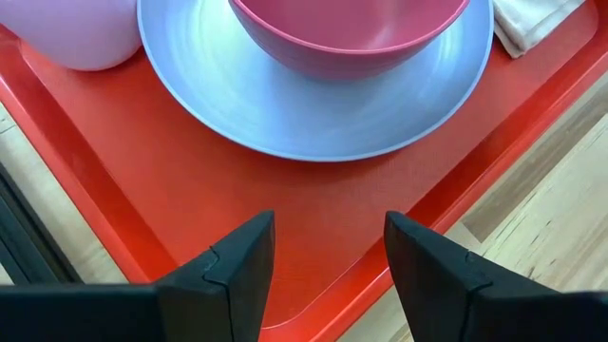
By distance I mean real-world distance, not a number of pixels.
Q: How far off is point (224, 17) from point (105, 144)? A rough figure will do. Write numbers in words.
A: Thirteen centimetres
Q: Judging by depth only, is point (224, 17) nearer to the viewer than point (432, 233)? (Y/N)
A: N
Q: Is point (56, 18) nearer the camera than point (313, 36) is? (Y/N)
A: Y
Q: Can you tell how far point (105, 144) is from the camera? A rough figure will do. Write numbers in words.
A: Twenty-two centimetres
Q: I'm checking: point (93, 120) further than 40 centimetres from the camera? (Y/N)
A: N
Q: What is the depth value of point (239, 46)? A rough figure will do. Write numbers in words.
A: Twenty-three centimetres
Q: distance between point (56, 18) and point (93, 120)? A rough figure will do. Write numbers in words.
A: Seven centimetres
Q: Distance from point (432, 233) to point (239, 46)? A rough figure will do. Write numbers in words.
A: Twenty centimetres
